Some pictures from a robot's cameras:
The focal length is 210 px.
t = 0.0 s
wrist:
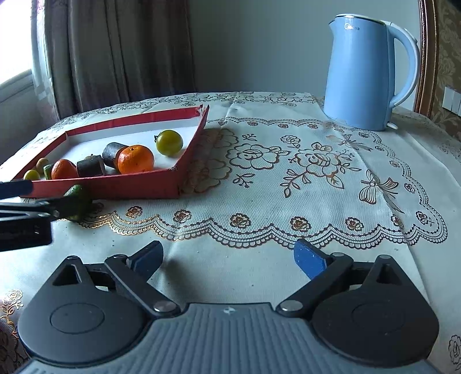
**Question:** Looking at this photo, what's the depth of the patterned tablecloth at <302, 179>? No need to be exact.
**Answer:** 0.23 m.

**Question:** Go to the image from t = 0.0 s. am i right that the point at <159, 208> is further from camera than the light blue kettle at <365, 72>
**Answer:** Nope.

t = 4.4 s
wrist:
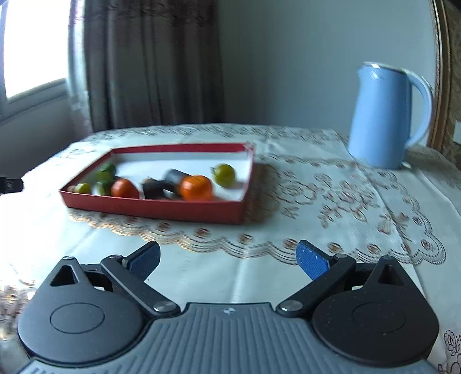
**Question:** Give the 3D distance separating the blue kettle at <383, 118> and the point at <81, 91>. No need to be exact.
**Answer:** 1.03 m.

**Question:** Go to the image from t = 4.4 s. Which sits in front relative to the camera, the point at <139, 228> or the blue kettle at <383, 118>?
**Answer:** The point at <139, 228>.

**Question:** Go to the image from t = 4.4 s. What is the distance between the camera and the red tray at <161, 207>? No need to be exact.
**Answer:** 0.26 m.

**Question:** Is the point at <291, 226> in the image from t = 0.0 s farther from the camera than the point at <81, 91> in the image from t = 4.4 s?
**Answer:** Nope.

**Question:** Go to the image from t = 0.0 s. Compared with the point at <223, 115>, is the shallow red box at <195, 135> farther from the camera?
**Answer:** Nope.

